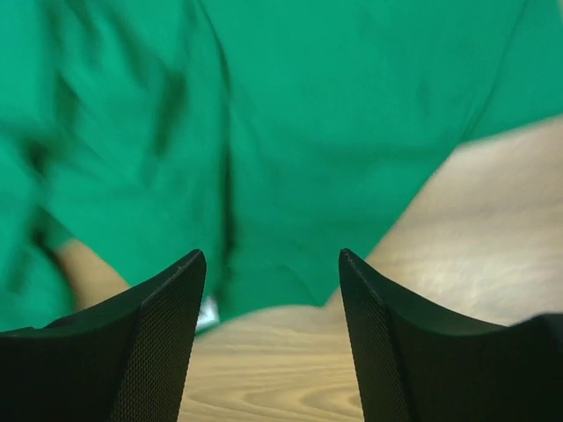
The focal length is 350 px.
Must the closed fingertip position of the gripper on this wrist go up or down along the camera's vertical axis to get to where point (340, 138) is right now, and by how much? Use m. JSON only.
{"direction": "up", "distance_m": 0.066}

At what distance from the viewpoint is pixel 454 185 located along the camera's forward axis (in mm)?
207

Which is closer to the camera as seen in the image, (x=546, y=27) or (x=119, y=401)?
(x=119, y=401)

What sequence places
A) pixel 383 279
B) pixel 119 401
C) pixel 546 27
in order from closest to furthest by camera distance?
1. pixel 119 401
2. pixel 383 279
3. pixel 546 27

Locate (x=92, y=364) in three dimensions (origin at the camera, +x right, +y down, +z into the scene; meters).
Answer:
(-0.036, 0.029, 0.065)

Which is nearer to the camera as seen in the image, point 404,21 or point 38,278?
point 404,21

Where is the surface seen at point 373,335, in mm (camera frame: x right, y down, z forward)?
(25, 34, 95)

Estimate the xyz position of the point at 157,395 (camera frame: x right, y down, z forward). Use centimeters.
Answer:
(-3.5, 5.1, 9.5)

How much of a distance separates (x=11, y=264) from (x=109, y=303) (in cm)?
23.5

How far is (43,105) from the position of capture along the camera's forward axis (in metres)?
0.232

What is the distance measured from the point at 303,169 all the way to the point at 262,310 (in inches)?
4.11

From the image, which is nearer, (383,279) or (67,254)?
(383,279)

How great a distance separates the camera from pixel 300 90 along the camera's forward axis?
8.52 inches

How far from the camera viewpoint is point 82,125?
0.777ft

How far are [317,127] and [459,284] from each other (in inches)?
5.24

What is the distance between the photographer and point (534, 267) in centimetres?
20.4

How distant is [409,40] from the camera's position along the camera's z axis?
0.651 ft

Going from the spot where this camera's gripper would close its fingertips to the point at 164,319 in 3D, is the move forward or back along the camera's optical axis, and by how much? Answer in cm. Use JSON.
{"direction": "back", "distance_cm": 4.7}

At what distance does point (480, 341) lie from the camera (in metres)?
0.043

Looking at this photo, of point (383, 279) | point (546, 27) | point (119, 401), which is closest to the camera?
point (119, 401)

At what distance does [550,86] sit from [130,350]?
23.4 centimetres

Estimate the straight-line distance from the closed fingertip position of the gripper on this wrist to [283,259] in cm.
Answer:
8.5

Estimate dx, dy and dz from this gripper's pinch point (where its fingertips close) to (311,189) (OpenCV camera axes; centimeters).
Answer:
(2.4, -3.5, 7.4)

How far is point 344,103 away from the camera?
0.695ft

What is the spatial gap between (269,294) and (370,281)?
5.66 inches

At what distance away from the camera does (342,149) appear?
216 millimetres

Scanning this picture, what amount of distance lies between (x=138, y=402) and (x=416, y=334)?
6.8cm
